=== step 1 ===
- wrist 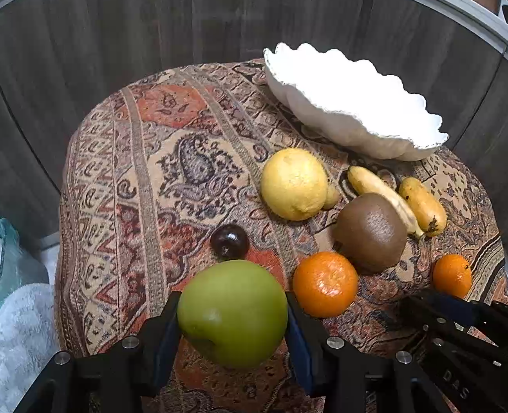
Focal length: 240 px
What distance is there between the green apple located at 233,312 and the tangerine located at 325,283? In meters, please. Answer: about 0.079m
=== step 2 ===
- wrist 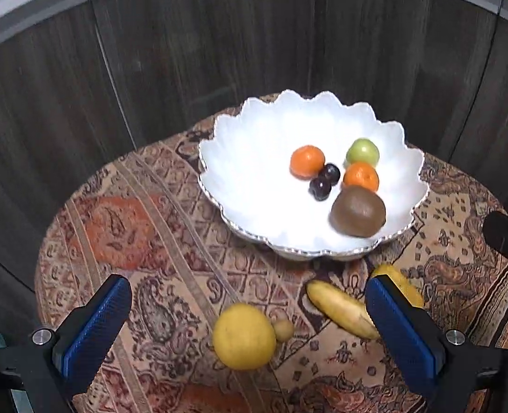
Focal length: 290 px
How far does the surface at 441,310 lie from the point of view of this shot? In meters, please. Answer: about 0.257m
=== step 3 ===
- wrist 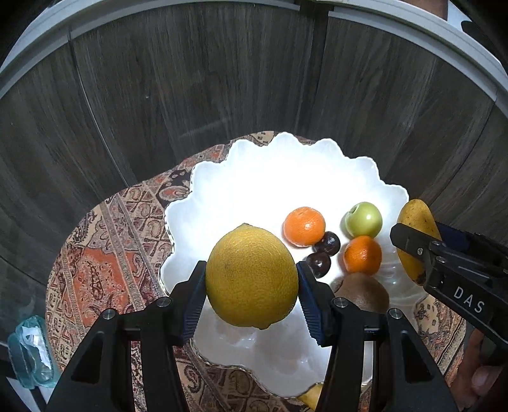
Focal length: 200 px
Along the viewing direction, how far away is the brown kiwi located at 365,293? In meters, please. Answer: about 0.141m
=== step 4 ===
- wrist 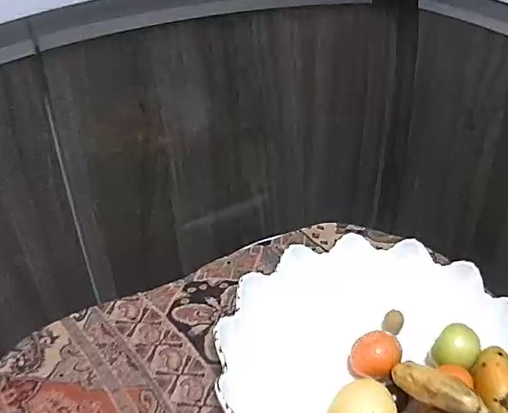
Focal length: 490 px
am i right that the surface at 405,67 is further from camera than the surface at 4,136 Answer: yes
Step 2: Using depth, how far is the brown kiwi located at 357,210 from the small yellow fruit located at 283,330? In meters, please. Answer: about 0.146m
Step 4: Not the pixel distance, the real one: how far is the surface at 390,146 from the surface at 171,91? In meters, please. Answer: about 0.351m
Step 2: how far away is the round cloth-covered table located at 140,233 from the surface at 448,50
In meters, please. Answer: about 0.540m
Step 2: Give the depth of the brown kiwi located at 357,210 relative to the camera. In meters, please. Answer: about 0.295m
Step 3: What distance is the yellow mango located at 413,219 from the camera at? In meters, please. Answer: about 0.120m
